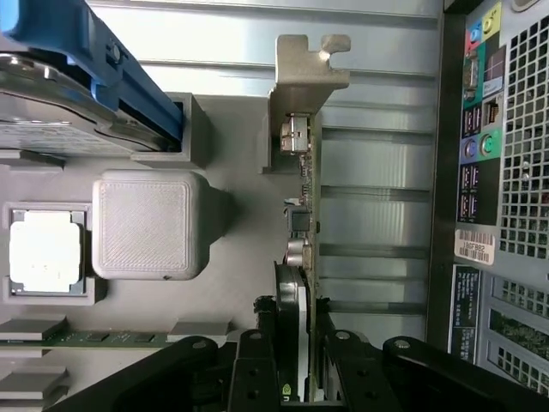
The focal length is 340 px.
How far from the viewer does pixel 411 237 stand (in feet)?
0.760

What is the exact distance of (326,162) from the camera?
0.753 feet

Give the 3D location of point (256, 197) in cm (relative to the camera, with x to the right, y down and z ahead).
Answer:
(-1.1, -0.8, 22.5)

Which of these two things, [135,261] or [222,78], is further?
[222,78]

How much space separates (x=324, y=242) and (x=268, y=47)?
5.41 inches

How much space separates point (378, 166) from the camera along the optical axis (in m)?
0.230

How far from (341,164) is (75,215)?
17.5 centimetres

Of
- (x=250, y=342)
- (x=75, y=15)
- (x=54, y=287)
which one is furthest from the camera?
(x=54, y=287)

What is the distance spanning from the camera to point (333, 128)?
22.9 cm

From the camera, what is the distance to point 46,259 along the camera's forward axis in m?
0.208

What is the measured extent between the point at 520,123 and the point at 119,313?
10.22 inches

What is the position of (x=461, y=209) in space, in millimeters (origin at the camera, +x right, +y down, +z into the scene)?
(118, 0, 211)

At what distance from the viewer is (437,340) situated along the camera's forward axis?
0.718 feet

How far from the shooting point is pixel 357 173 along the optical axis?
0.230 m

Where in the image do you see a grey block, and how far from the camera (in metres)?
(151, 222), 0.084 metres

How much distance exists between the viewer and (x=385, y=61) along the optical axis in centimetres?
22.8

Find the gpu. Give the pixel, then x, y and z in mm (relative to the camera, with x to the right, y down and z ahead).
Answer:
[303,224], at (13, 6, 146)

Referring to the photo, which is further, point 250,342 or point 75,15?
point 250,342
